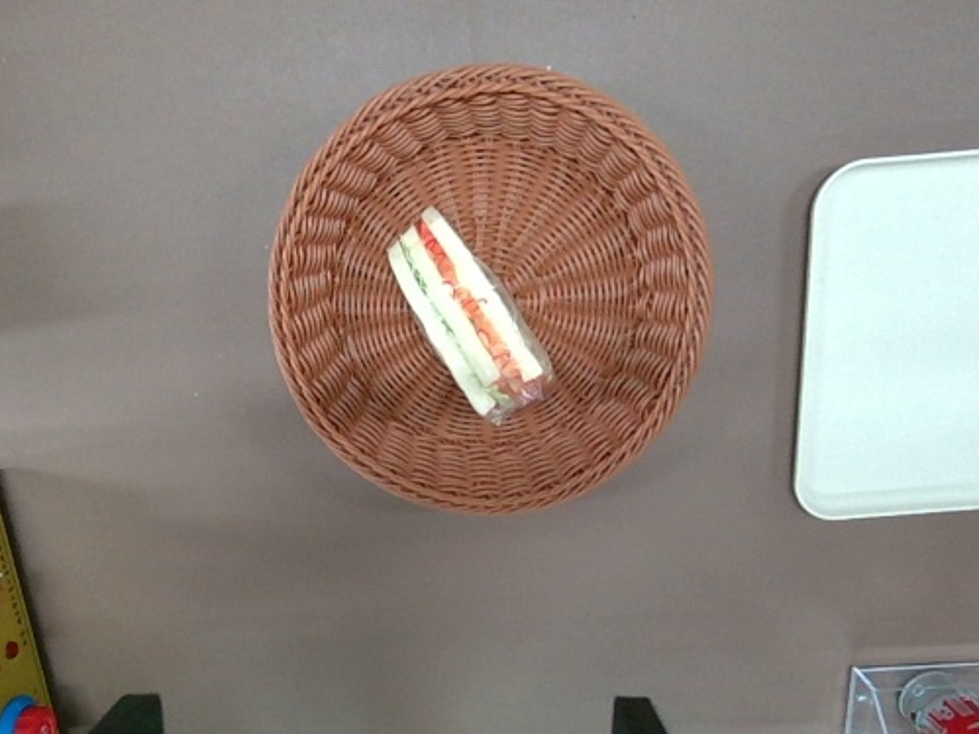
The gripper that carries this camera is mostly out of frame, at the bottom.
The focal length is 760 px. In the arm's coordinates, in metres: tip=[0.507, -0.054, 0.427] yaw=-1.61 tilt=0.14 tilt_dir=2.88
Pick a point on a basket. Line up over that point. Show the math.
Basket: pixel (556, 187)
Spot straight below the gripper: (446, 370)
Error right in the image ≈ 0.076 m
Error up in the image ≈ 0.124 m
Image right, in the arm's axes = (cos(yaw), sin(yaw)) = (cos(-1.61), sin(-1.61)) = (-0.039, -0.999)
Image up, in the arm's axes = (-sin(yaw), cos(yaw)) = (0.999, -0.039)
Move = error right * image right + error up * image up = 0.076 * (-0.039, -0.999) + 0.124 * (0.999, -0.039) = (0.121, -0.081) m
New position = tip + move = (0.507, -0.054) + (0.121, -0.081) = (0.628, -0.135) m
Distance to move = sqrt(0.121^2 + (-0.081)^2) = 0.146 m
Lined up to begin with (within 0.02 m)? 0.146 >= 0.02, so no
